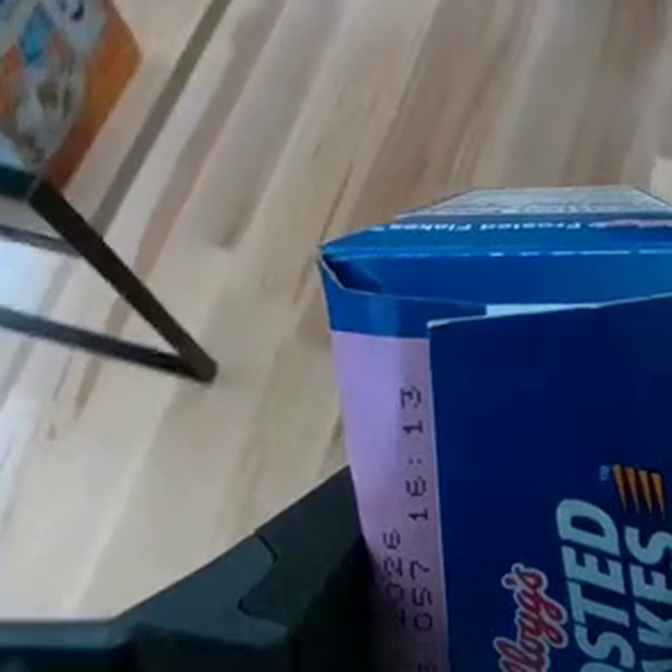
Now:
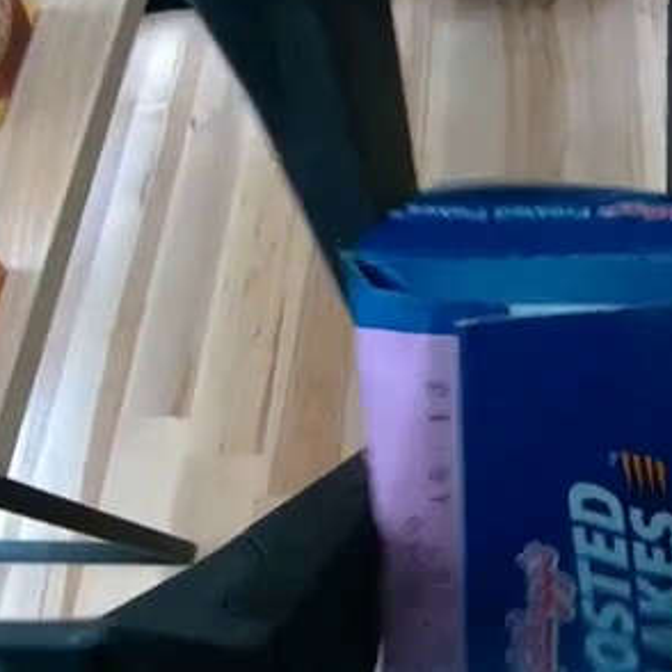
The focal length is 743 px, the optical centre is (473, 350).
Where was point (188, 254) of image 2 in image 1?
[269, 103]
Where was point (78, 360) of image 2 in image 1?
[142, 171]
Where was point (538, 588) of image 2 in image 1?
moved
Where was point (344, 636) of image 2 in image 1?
on the gripper
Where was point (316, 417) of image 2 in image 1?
hidden
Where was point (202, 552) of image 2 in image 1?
[223, 374]
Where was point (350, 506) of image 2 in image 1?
on the gripper
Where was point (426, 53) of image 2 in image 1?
out of view
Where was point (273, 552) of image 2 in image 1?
on the gripper
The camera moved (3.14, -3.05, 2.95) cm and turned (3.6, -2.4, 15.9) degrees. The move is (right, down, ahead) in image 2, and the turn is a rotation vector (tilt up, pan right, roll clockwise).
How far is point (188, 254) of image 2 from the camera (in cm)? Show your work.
Match in image 1: (269, 103)
Lens distortion: small
With the camera's turn undone = (269, 103) rotated by (-3.6, 2.4, -15.9) degrees = (253, 215)
Shift in x = 253 - 188 = 65 px
Pixels from centre = 253 - 473 = -220 px
Depth = (focal length * move right - pixels from centre * move ahead) / shift = (743 * 3.14 - (-220) * 2.95) / 65 = (2333.02 - (-649)) / 65 = 2982.02 / 65 = 45.9 cm
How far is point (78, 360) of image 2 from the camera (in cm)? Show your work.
Match in image 1: (142, 171)
Lens distortion: small
With the camera's turn undone = (142, 171) rotated by (-3.6, 2.4, -15.9) degrees = (152, 312)
Shift in x = 152 - 78 = 74 px
Pixels from centre = 152 - 473 = -321 px
Depth = (focal length * move right - pixels from centre * move ahead) / shift = (743 * 3.14 - (-321) * 2.95) / 74 = (2333.02 - (-946.95)) / 74 = 3279.97 / 74 = 44.3 cm
